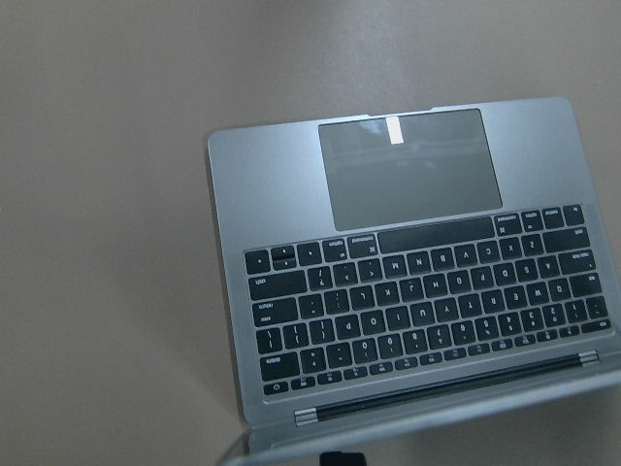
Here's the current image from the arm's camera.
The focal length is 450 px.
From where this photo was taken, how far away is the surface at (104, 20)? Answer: 0.351 m.
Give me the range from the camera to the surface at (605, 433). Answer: 0.345 m.
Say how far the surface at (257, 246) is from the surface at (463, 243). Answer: 0.157 m.
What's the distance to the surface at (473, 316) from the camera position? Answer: 0.338 m.
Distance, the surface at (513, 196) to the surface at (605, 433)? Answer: 0.196 m.
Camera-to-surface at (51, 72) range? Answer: 0.339 m.
